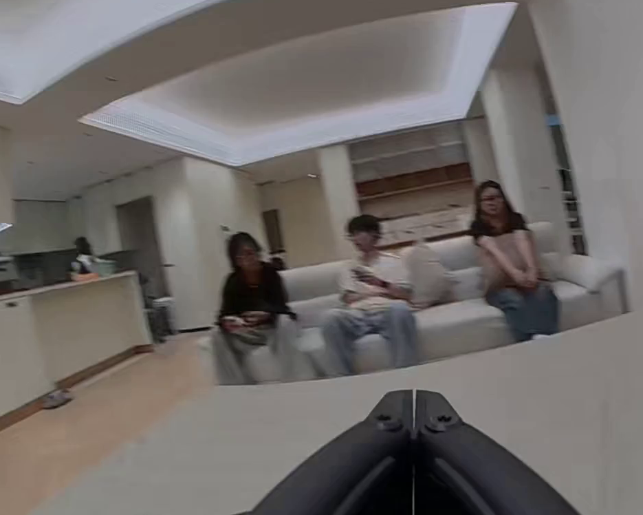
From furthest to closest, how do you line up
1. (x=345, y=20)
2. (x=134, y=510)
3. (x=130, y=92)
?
(x=130, y=92) > (x=345, y=20) > (x=134, y=510)

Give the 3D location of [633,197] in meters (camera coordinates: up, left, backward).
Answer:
(0.303, -1.638, -1.595)

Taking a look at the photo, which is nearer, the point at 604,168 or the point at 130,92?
the point at 604,168

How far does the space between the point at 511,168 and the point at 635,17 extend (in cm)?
234.9

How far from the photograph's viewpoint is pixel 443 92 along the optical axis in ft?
16.651

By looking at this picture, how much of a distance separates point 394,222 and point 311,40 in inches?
132.98

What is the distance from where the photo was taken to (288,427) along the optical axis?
100.4 centimetres

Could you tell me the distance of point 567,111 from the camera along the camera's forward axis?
202.4 centimetres

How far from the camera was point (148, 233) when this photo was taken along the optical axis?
226.57 inches

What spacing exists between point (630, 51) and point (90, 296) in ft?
16.502

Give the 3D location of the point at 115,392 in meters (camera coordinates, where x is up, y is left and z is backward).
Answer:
(-1.172, 1.851, -3.090)

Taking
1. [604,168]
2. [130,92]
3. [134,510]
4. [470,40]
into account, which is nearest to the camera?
[134,510]

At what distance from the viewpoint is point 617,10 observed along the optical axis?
4.833 feet

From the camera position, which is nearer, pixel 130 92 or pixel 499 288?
pixel 499 288

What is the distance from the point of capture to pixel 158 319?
5.275 metres

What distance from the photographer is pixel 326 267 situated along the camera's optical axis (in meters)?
2.916

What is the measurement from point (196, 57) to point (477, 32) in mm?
2501

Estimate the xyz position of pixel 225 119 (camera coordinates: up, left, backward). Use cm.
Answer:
(177.2, 132.5, -492.8)

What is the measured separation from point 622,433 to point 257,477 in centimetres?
74.4

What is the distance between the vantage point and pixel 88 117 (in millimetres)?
3172

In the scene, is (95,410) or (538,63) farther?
(538,63)

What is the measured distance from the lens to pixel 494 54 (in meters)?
3.129

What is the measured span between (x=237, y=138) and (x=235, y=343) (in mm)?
4304
